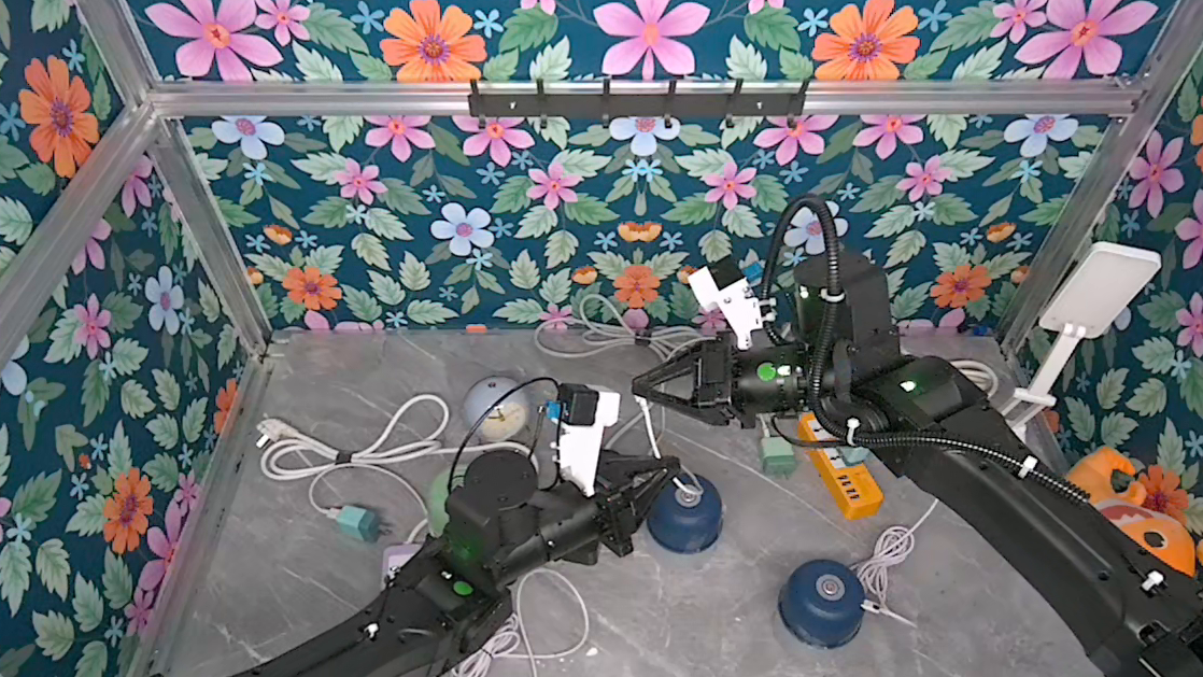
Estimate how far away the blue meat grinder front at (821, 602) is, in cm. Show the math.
Edges: (821, 556), (821, 647)
True size ≈ 9.5 cm
Size in the image = 647 - 556 = 91 px
Focal length ≈ 790 px
Distance from the camera = focal length * true size / size in the image = 790 * 9.5 / 91 = 82.5 cm
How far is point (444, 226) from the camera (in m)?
1.108
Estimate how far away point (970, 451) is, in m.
0.529
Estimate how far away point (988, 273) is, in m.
1.189
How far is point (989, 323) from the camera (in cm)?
125.5
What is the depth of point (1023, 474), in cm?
50.9
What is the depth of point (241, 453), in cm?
110.5
